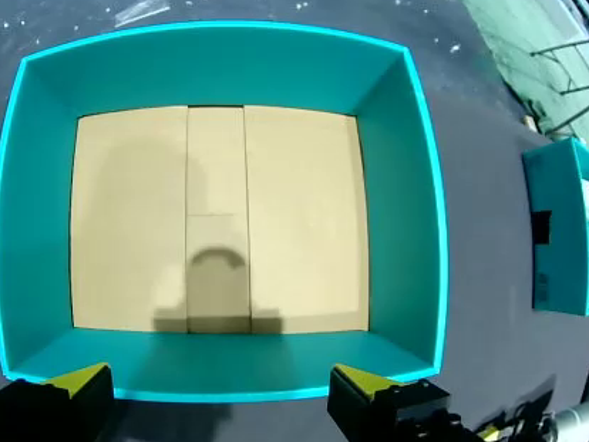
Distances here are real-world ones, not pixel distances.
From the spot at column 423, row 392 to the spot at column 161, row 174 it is 319 millimetres.
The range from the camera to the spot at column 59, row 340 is 220 millimetres.
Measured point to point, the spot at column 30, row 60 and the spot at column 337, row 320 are 431 millimetres apart.
